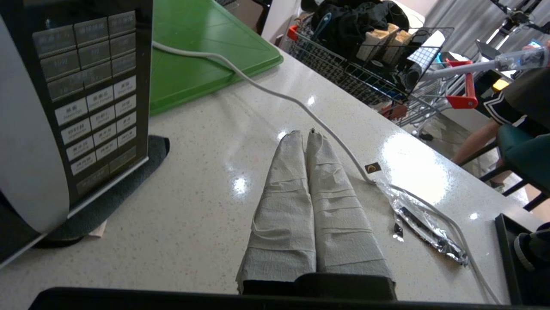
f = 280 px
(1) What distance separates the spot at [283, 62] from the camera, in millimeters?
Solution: approx. 653 millimeters
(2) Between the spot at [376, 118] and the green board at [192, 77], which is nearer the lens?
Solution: the green board at [192, 77]
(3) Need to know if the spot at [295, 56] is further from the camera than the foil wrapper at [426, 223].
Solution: yes
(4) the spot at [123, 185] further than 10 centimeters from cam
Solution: yes
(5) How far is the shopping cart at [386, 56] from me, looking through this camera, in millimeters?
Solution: approx. 1069 millimeters
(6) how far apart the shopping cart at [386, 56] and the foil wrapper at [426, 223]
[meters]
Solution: approx. 0.795 meters
